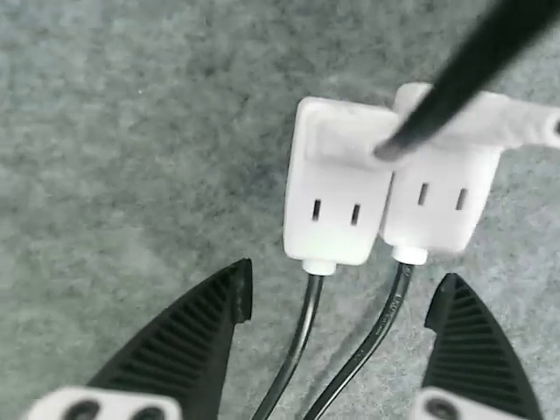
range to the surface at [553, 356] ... 16.3 cm
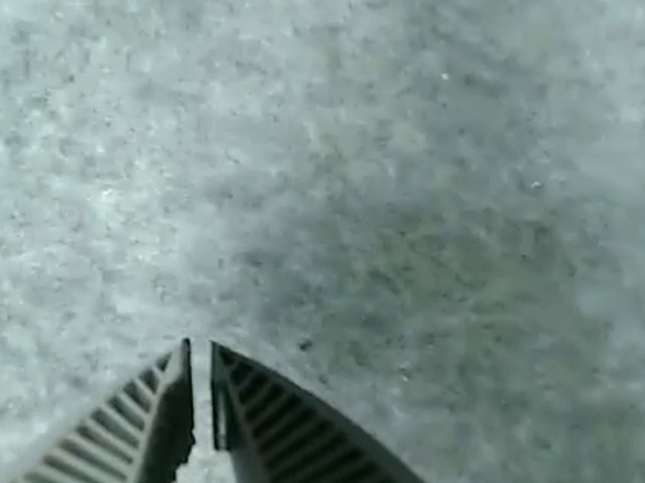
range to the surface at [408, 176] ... 13.8 cm
